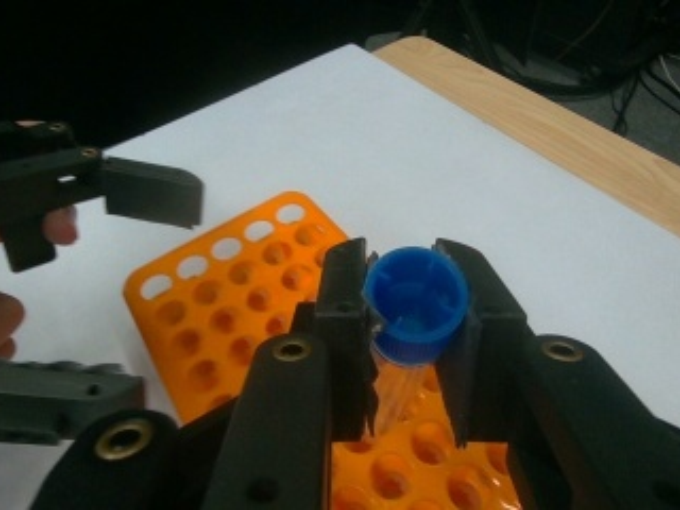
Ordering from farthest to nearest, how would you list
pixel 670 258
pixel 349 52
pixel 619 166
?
pixel 349 52
pixel 619 166
pixel 670 258

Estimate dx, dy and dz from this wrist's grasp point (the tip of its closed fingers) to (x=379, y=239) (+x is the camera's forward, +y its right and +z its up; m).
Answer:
(0.223, 0.016, 0.018)

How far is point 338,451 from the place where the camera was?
19.8cm

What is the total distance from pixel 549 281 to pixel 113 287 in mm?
298

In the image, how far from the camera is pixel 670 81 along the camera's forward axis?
1.460 metres

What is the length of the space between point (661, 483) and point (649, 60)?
187.1cm

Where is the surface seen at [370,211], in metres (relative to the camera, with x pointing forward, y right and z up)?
(0.353, 0.024, 0.033)

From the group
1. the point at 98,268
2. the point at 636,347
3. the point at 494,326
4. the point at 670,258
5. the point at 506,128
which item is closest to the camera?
the point at 494,326

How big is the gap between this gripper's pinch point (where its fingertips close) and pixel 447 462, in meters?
0.117

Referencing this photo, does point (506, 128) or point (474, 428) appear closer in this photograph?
point (474, 428)

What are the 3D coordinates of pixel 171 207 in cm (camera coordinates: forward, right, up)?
(20.0, -7.2, 2.1)

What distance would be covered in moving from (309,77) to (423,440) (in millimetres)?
394

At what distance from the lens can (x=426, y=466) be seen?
0.625ft

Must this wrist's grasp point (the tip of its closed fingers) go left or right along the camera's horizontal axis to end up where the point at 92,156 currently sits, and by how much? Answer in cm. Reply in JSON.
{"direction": "left", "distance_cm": 11.2}

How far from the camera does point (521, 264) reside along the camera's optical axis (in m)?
0.309

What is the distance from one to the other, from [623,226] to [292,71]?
0.353 meters

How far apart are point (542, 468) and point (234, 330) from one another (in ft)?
0.639

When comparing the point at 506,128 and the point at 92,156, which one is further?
the point at 506,128

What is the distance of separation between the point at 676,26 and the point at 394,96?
1.623m

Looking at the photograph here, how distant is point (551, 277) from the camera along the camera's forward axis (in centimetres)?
30.0

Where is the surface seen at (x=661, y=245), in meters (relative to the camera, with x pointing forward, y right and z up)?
(0.307, 0.220, 0.007)

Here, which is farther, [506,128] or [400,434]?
[506,128]

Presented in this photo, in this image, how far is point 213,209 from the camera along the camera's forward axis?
37.1cm

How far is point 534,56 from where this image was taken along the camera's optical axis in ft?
4.573

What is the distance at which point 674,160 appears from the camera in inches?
49.05

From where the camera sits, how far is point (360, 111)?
0.437m

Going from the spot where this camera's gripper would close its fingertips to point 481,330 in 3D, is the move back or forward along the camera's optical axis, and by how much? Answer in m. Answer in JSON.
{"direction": "back", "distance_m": 0.038}
